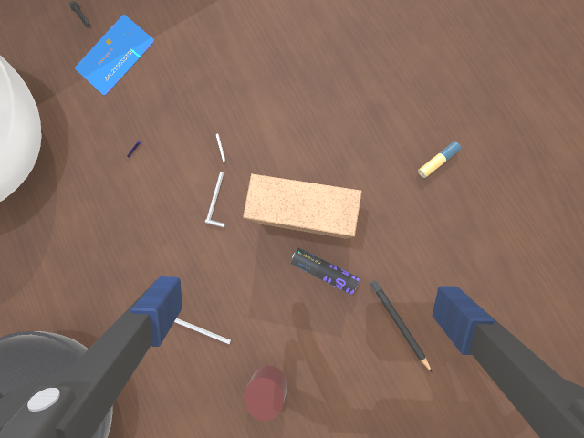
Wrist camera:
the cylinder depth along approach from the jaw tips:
4 in
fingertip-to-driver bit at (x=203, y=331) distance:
9 in
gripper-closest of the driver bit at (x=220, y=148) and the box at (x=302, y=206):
the box
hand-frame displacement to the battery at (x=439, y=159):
right 5 in, up 1 in, forward 7 in
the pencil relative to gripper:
right 4 in, down 5 in, forward 5 in
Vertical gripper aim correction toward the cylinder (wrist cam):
down
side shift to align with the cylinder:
left 1 in
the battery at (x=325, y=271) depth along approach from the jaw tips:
6 in
